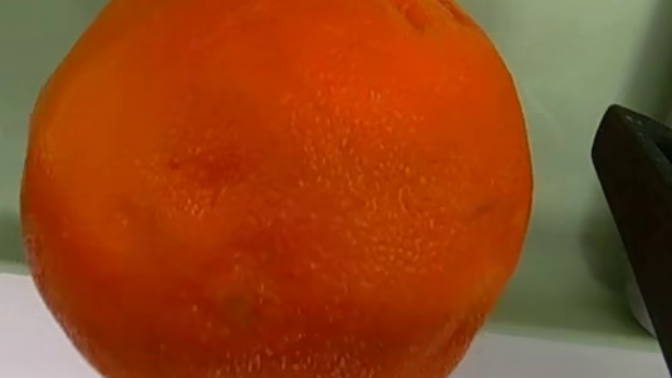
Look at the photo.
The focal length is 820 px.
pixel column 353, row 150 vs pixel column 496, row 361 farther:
Pixel column 496, row 361.
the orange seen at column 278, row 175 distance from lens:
94 mm.
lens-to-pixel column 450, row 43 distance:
101 mm.
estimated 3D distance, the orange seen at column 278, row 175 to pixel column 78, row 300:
34 mm.
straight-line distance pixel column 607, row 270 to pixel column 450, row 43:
97 mm.
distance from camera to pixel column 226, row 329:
99 mm.
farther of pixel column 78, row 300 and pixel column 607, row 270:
Pixel column 607, row 270.
